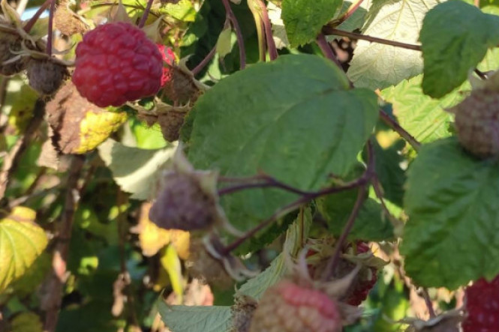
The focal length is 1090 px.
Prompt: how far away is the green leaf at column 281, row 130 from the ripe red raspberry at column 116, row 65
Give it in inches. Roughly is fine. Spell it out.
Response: two inches

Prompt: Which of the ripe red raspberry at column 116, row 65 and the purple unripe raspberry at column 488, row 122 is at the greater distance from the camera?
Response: the ripe red raspberry

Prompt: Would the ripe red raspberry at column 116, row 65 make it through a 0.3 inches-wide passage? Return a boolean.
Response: false

